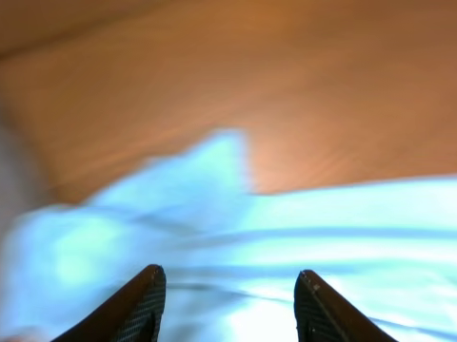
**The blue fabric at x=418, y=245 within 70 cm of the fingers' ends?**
yes

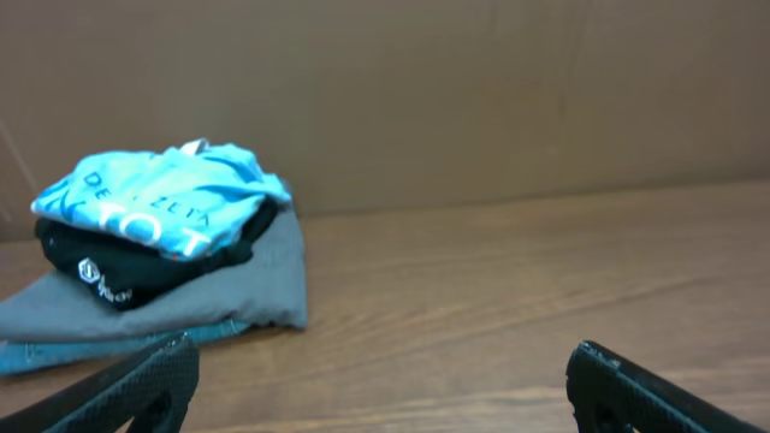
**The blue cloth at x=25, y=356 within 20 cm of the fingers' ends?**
no

